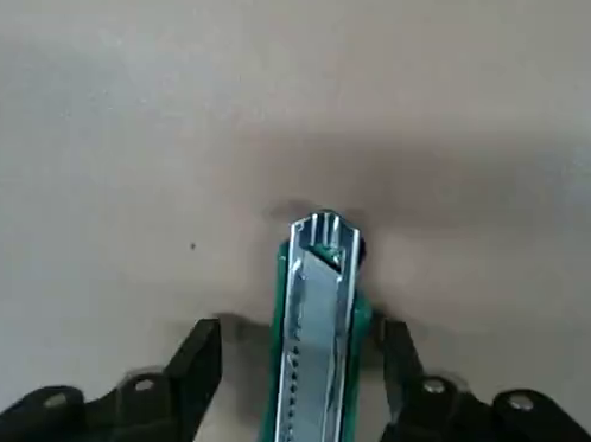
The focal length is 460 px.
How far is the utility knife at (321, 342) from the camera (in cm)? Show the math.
True size ~ 2.8 cm
Endpoints: (271, 337), (361, 347)
Size in the image = sqrt((361 - 271)**2 + (347 - 337)**2) = 91 px
Distance = focal length * true size / size in the image = 460 * 2.8 / 91 = 14.2 cm
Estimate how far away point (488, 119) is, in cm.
14.5
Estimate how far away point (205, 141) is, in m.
0.151
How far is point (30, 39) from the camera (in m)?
0.150
